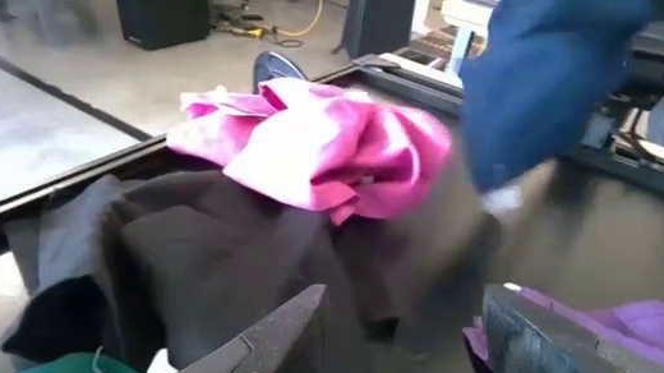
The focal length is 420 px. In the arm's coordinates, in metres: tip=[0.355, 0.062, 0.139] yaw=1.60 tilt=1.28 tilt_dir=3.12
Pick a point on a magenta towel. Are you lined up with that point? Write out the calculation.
Magenta towel: at (340, 153)
Where the gripper would land if lowered vertically: below the image
Offset right in the image ≈ -0.025 m
Offset up in the image ≈ 0.231 m
Image right, in the arm's axes = (cos(yaw), sin(yaw)) = (cos(1.60), sin(1.60)) = (-0.029, 1.000)
Image up, in the arm's axes = (-sin(yaw), cos(yaw)) = (-1.000, -0.029)
Move = offset right × image right + offset up × image up = -0.025 × (-0.029, 1.000) + 0.231 × (-1.000, -0.029) = (-0.230, -0.032) m
Goal = tip + move = (0.355, 0.062) + (-0.230, -0.032) = (0.125, 0.030) m
Length of the move = √((-0.230)² + (-0.032)²) = 0.232 m
Lined up (within 0.02 m)? 0.232 ≥ 0.02, so no
